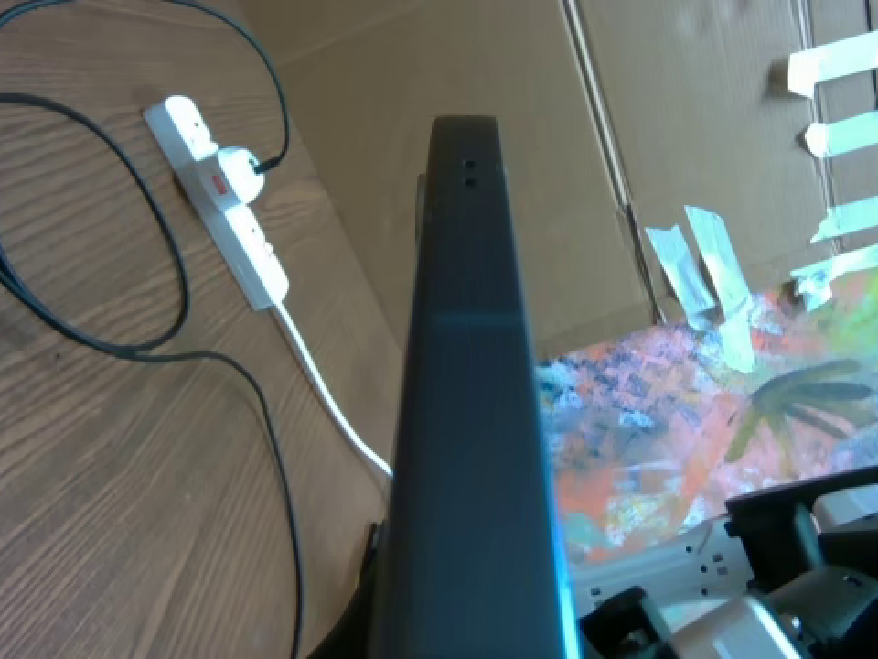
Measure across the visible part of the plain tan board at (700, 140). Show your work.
Actual span: about 28.4 cm
Edges: (623, 153), (807, 124)
Span in the image = sqrt((807 - 623)^2 + (153 - 124)^2) = 186 px
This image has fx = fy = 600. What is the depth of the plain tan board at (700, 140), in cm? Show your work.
Distance from the camera = focal length * actual span / span in the image = 600 * 28.4 / 186 = 91.6 cm
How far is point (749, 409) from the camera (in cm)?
111.2
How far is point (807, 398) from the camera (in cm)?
110.2
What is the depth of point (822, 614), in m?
0.228
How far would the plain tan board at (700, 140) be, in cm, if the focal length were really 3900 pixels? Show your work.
Distance from the camera = focal length * actual span / span in the image = 3900 * 28.4 / 186 = 595.5 cm
